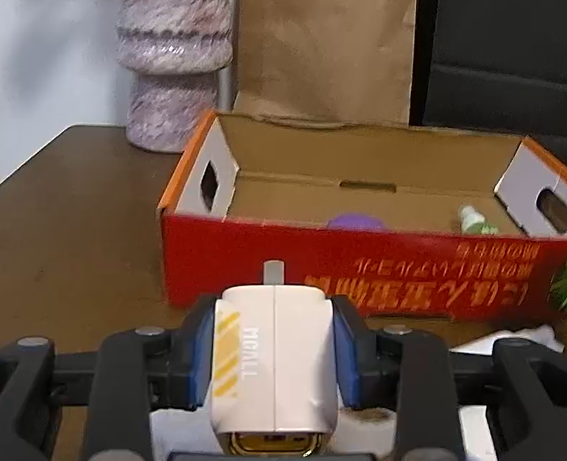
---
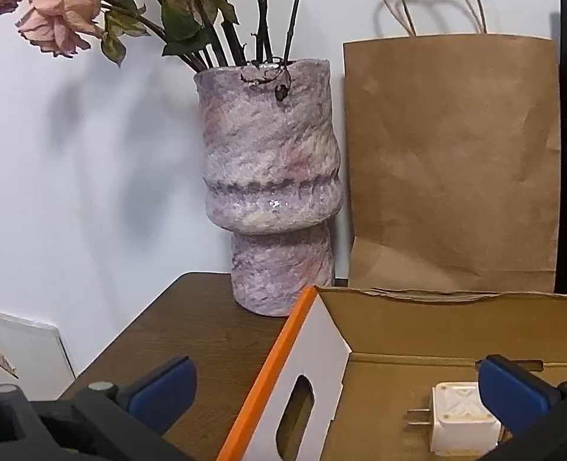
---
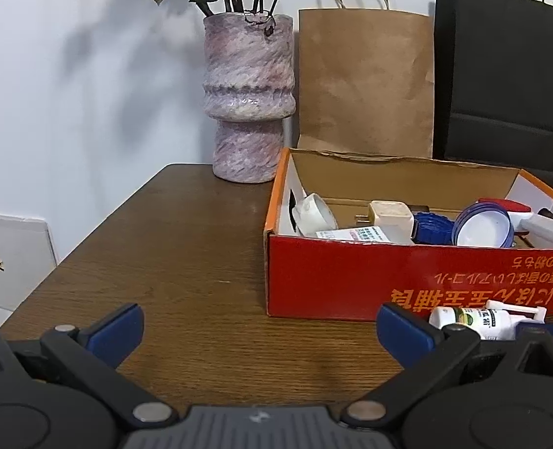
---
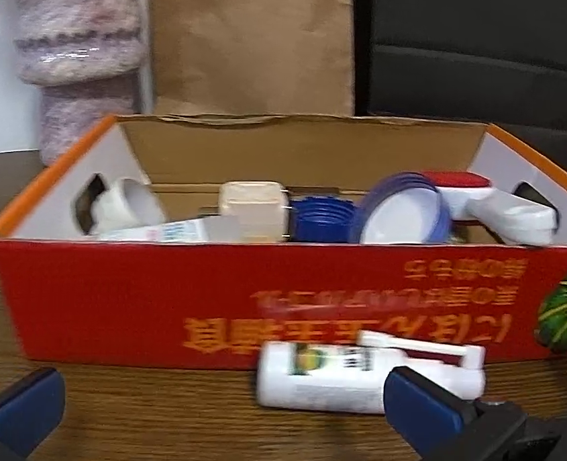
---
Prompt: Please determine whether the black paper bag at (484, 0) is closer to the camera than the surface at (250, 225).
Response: No.

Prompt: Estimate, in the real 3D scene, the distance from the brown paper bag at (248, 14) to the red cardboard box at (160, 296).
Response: Estimated: 34.5 centimeters.

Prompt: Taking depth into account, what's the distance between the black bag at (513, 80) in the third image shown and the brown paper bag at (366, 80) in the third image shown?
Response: 22.3 centimeters or so.

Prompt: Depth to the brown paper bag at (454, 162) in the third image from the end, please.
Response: The camera is 37.0 centimeters from the brown paper bag at (454, 162) in the third image from the end.

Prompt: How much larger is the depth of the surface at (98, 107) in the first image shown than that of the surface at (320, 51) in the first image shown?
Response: Close to 11.2 centimeters.

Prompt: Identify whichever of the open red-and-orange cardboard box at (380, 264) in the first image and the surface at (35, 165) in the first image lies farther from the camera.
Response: Probably the surface at (35, 165) in the first image.

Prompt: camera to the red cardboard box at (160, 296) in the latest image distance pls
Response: It's 20.3 centimeters away.

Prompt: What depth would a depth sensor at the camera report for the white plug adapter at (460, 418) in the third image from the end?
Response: About 23.3 centimeters.

